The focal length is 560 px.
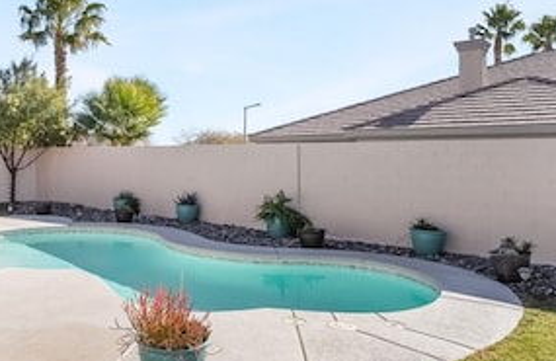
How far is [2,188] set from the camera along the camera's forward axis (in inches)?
793

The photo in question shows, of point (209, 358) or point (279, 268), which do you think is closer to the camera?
point (209, 358)

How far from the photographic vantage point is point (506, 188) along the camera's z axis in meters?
11.6

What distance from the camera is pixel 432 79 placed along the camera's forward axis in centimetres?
1798

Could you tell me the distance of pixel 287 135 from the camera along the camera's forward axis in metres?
16.7

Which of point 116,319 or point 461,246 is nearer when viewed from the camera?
point 116,319

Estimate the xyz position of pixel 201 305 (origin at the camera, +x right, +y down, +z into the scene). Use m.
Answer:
(-1.26, 1.97, 8.96)

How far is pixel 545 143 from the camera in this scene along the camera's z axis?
36.9 ft

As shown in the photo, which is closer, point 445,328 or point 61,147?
point 445,328

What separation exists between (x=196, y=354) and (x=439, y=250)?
8.64 m

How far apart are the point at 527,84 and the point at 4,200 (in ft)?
57.7

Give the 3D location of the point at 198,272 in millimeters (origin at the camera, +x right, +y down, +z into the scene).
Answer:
(-1691, 1845, 11408)

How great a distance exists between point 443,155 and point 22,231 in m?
10.2

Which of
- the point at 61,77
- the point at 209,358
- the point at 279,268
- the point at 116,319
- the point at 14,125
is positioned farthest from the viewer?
the point at 61,77

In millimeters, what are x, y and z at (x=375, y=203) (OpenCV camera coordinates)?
(2052, 483, 13133)

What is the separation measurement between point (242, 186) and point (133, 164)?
4.68m

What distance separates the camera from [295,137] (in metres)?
16.3

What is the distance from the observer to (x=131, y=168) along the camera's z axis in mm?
18015

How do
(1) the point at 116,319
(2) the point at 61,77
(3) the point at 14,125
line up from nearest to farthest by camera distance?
(1) the point at 116,319, (3) the point at 14,125, (2) the point at 61,77

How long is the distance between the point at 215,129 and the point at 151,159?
16845 millimetres

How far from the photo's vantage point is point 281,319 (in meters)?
6.88

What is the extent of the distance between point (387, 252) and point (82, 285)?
683 cm

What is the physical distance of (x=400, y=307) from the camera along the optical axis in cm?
925
